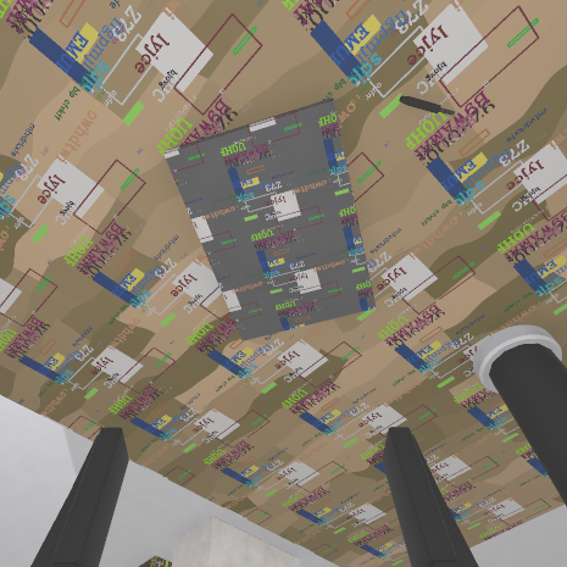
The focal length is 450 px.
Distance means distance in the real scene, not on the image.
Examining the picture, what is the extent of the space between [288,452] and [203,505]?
4.974 ft

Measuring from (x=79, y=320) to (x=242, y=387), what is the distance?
0.199 meters

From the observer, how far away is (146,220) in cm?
41.1

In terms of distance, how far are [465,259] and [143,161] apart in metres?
0.322

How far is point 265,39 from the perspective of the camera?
0.338m

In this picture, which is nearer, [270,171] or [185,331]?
[270,171]

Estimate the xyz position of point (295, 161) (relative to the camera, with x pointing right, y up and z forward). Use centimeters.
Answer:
(1.0, 10.4, 38.0)

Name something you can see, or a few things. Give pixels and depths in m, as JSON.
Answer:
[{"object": "plug", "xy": [424, 105], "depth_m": 0.366}, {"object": "book", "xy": [277, 220], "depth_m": 0.408}]

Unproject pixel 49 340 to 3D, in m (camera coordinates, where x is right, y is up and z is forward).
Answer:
(-0.257, -0.063, 0.481)

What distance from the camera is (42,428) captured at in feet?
5.224

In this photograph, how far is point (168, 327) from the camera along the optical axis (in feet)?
1.577

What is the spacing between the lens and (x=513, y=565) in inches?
90.68

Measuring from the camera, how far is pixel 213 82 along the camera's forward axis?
35.1cm

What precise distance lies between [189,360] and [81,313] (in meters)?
0.128

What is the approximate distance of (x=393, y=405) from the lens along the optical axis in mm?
567

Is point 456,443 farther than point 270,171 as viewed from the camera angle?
Yes

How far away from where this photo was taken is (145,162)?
38.2 centimetres
